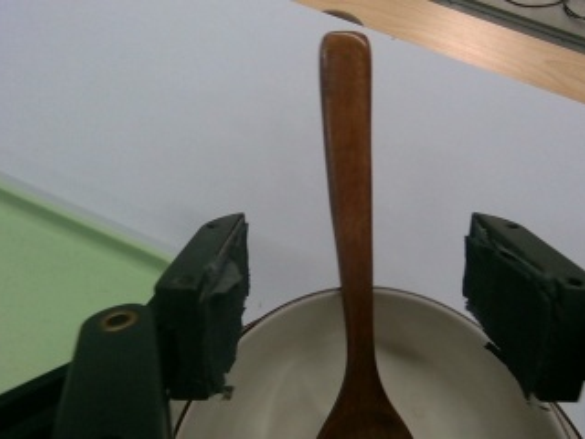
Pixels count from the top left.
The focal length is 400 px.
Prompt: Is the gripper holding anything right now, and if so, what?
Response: No, its jaws are open and nothing is gripped between them.

Prompt: How far off is the white bowl near (x=430, y=357) from whoever took this picture? I need it in cm.
Response: 13.7

Prompt: How far from the camera would you say point (x=88, y=86) is? I need it in cm.
Response: 26.3

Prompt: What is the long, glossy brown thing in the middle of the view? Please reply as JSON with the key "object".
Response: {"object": "wooden spoon"}

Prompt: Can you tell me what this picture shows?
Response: A brown wooden spoon stands in a pale, dark-rimmed bowl between the two open black jaws of a gripper, with white and green surfaces behind.

Prompt: Tell me the distance between point (x=77, y=57) and the wooden spoon near (x=348, y=183). I need it in cm.
Response: 24.1

